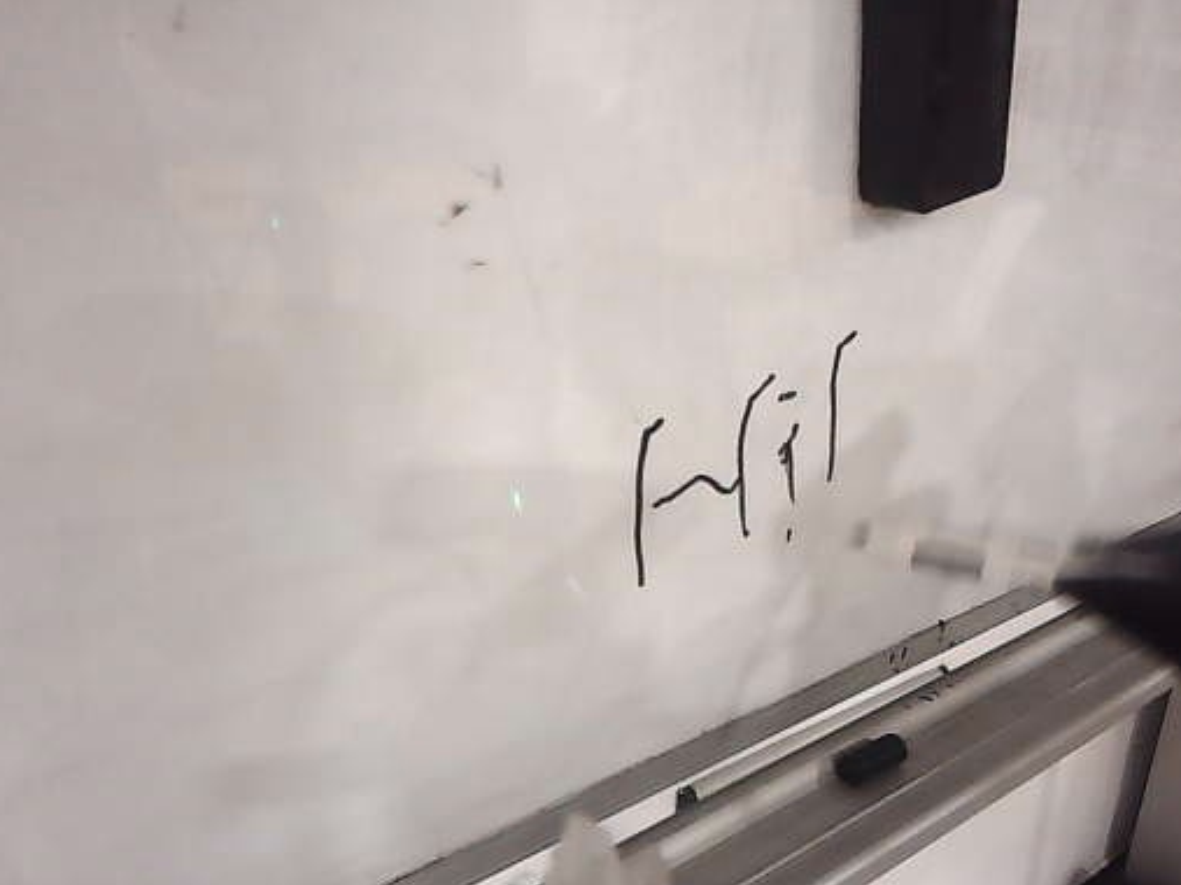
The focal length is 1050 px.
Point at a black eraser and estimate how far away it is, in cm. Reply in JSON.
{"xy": [939, 78], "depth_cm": 34.7}
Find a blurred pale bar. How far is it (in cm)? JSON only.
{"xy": [951, 555], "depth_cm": 41.6}
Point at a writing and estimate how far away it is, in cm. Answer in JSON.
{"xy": [739, 471], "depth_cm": 39.9}
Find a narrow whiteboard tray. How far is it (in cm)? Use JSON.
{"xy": [900, 799], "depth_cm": 46.9}
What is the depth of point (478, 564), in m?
0.339
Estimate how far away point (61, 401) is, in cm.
24.6
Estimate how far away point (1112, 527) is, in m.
0.614
